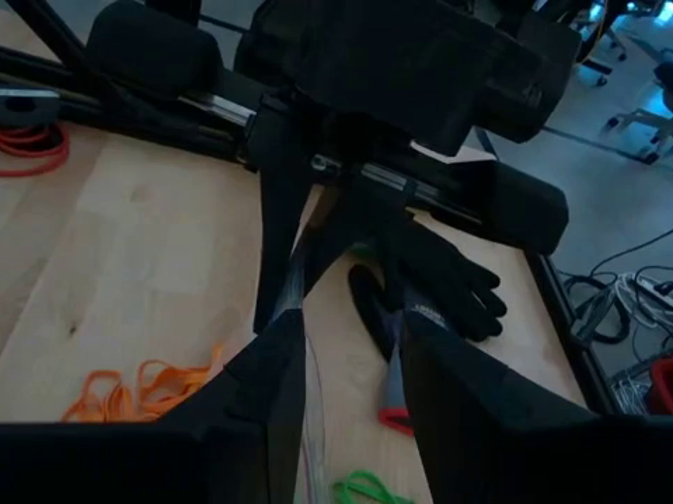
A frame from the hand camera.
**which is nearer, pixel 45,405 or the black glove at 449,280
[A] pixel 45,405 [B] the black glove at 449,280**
A

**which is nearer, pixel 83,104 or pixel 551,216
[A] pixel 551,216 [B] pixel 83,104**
A

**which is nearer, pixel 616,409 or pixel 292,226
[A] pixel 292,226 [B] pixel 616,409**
A

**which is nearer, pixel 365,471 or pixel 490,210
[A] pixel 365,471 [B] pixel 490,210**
B

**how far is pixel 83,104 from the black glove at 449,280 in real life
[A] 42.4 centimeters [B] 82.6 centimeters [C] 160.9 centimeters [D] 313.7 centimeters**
A

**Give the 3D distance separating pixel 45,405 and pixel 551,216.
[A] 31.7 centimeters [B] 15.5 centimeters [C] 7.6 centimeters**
A

